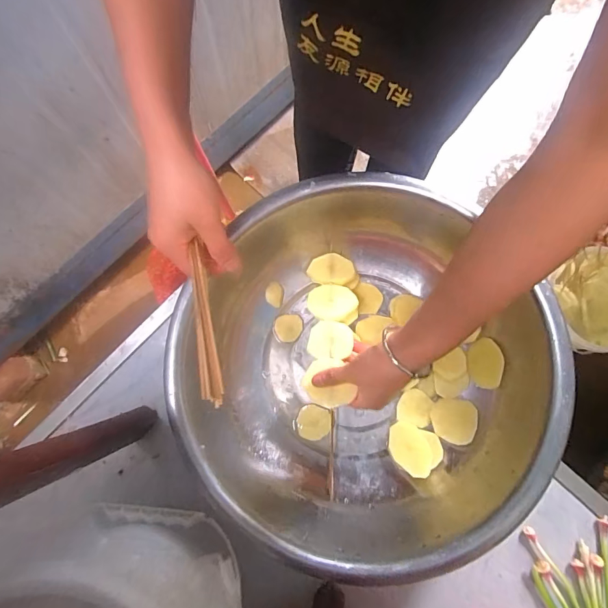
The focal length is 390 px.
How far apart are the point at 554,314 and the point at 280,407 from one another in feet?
1.049

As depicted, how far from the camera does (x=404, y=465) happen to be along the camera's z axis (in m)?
0.446

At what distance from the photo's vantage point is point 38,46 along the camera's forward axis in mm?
562

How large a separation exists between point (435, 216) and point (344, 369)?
0.746ft

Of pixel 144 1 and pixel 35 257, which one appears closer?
pixel 144 1

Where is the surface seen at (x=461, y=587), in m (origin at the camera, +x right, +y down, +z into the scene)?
(0.188, 0.338, 0.467)

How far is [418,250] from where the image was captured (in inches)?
19.37

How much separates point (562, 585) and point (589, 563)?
0.040 metres

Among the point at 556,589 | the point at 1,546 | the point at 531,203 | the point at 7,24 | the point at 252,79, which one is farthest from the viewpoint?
the point at 252,79

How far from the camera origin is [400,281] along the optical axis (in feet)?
1.641

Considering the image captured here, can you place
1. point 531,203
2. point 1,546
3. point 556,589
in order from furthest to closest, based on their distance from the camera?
point 556,589, point 1,546, point 531,203

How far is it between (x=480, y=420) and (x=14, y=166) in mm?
804

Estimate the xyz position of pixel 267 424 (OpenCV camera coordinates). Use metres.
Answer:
(-0.046, 0.149, 0.486)

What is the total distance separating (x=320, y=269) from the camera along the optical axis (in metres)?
0.485

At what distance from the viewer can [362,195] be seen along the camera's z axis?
50.1 centimetres

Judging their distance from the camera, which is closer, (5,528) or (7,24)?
(5,528)

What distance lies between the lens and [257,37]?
2.949 ft

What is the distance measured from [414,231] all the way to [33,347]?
42.55 inches

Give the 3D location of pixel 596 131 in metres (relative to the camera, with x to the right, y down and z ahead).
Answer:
(0.181, -0.106, 0.241)

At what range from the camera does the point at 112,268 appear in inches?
42.97

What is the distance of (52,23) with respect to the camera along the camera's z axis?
0.554 metres

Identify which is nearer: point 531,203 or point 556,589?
point 531,203

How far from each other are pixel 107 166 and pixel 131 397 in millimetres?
557
